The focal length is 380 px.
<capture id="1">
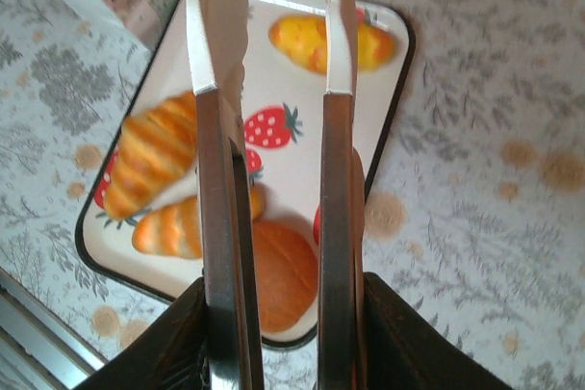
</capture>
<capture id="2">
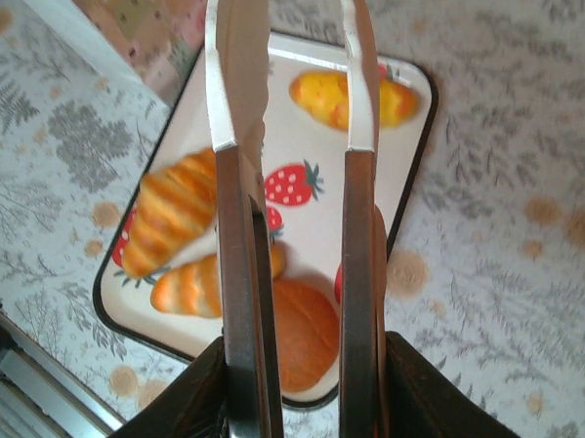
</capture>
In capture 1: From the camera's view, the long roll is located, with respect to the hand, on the left.
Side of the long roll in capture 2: left.
